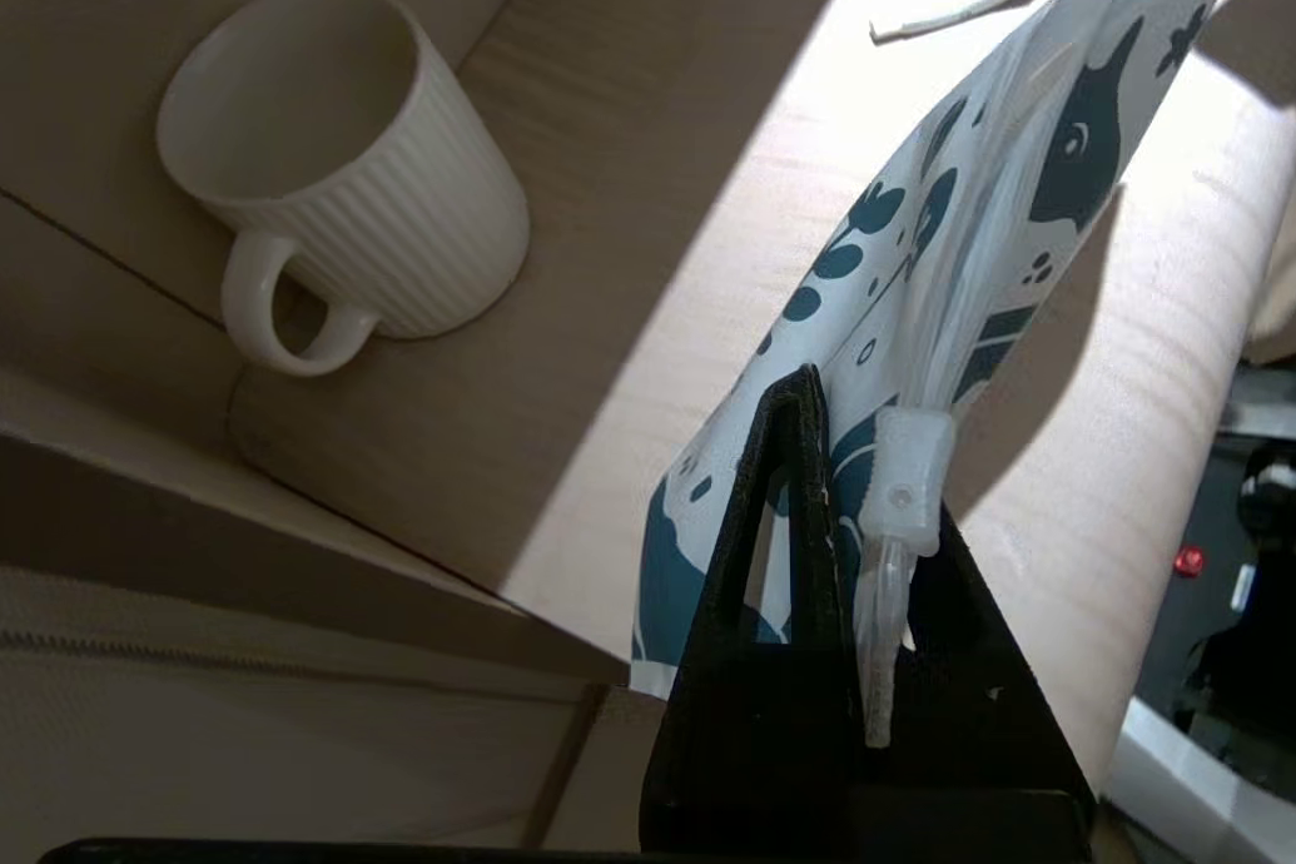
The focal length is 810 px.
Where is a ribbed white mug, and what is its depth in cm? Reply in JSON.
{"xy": [326, 142], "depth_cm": 30.0}
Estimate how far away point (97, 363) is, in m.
0.27
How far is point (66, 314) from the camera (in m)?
0.26
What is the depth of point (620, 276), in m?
0.33
